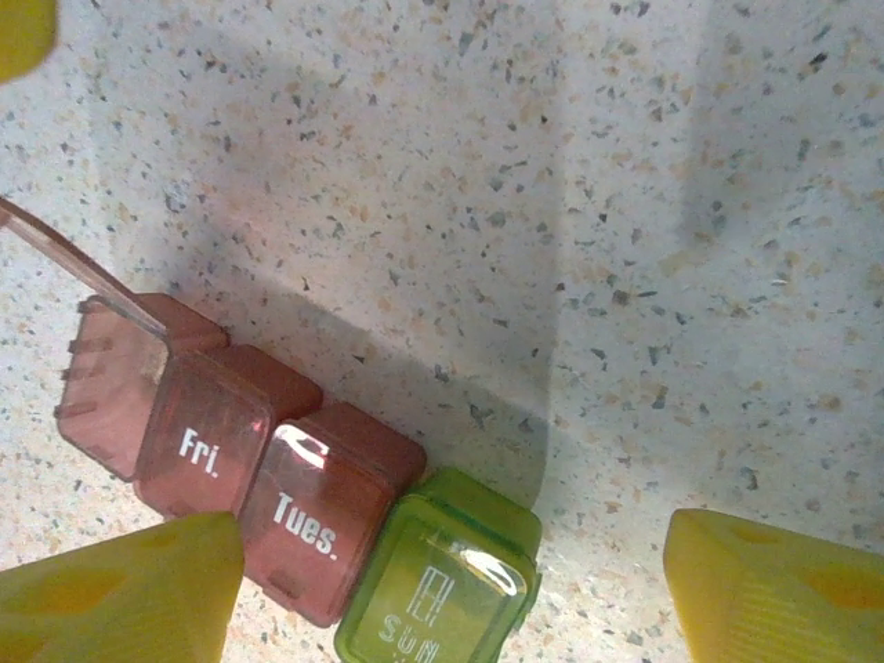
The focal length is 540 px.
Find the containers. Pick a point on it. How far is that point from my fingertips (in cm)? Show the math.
Where the fingertips would meet: pixel (452, 537), depth ≈ 9.3 cm
Containers: pixel (264, 471), depth ≈ 11.0 cm
Ahead = object depth - fingertip depth = 11.0 - 9.3 = 1.7 cm
Right of the fingertips ≈ -3.8 cm
Down from the fingertips ≈ -0.7 cm
Total distance = √(ahead² + right² + down²) = √(1.7² + (-3.8)² + (-0.7)²) = 4.2 cm
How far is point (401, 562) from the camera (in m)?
0.100
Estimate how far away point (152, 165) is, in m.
0.137
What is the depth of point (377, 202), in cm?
11.9
